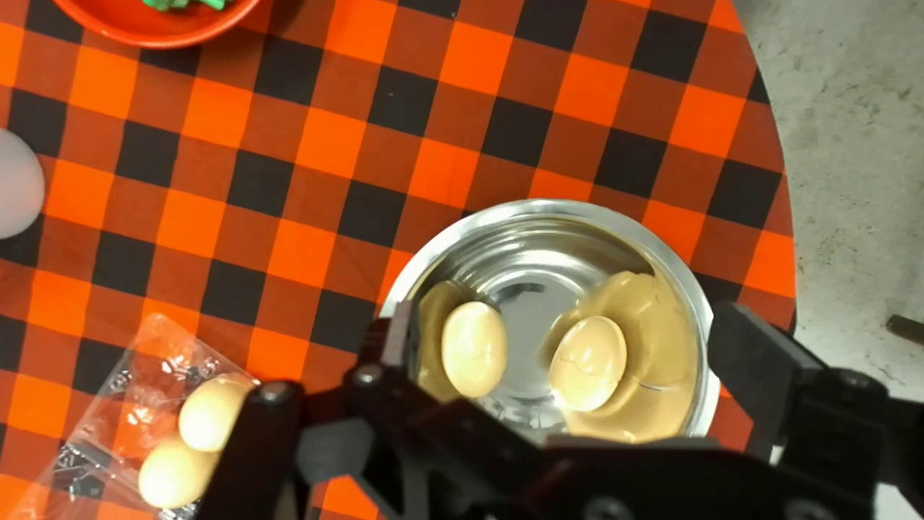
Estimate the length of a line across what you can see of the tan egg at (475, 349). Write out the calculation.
Real span ≈ 4.4 cm
Edge pixels: (441, 349), (506, 349)
Apparent span = 506 - 441 = 65 px
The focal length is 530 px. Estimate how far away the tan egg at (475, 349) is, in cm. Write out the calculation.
Distance from the camera = focal length · real span / apparent span = 530 · 4.4 / 65 = 35.9 cm
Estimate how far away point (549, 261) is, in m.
0.365
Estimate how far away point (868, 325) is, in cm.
113.9
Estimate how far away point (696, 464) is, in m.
0.093
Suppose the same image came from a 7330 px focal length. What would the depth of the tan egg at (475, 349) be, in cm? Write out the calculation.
Distance from the camera = focal length · real span / apparent span = 7330 · 4.4 / 65 = 496.2 cm
